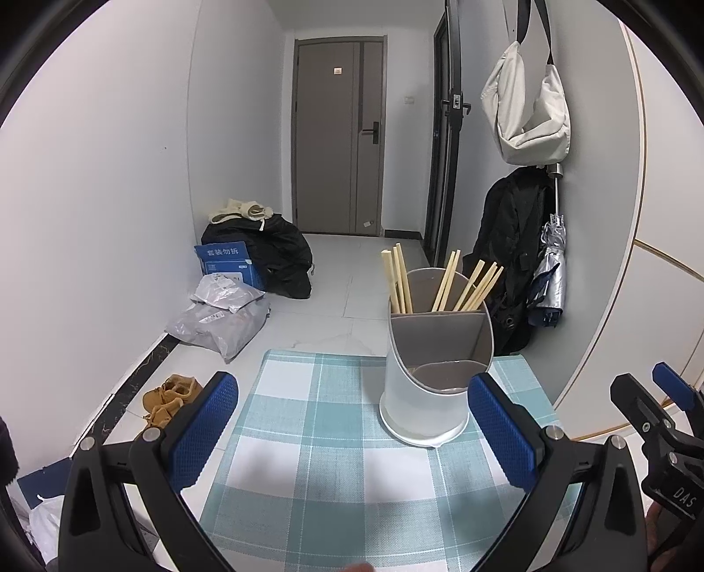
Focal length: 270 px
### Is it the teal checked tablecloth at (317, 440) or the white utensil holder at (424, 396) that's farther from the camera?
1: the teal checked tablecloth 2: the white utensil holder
1

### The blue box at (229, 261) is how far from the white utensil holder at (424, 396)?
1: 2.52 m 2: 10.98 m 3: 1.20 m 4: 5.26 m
3

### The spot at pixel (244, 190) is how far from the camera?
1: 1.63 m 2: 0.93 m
1

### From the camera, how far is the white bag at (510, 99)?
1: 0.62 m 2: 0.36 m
2

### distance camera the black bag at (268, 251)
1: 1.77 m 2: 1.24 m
2

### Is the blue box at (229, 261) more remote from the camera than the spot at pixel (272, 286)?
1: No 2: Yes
1

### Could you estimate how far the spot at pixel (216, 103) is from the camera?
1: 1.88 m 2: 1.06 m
2

